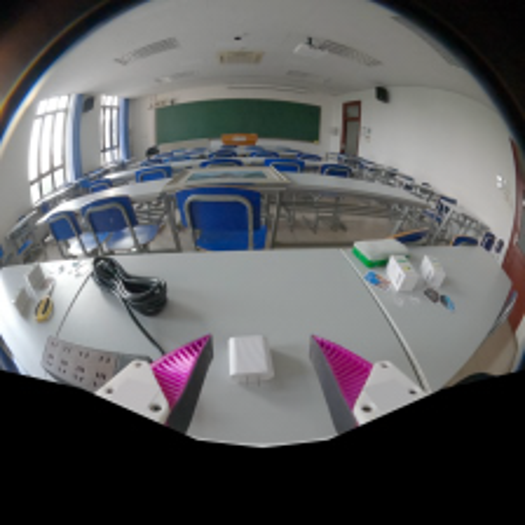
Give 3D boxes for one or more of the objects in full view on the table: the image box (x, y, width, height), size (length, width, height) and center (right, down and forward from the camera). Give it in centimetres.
- white power adapter: [227, 335, 47, 47], [5.4, 4.9, 2.8], [-1.5, 11.7, 22.5] cm

